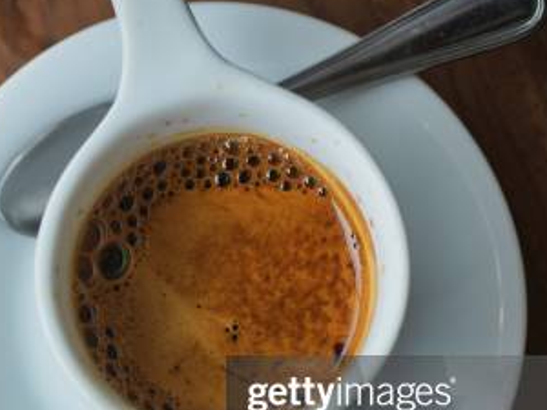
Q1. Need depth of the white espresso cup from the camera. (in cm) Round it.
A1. 26

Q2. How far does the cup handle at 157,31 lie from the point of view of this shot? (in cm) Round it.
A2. 25

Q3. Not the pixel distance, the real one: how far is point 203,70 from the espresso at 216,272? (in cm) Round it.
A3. 4

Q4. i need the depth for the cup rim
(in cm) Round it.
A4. 25

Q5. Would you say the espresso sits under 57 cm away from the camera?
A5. yes

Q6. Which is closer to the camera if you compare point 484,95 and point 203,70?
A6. point 203,70

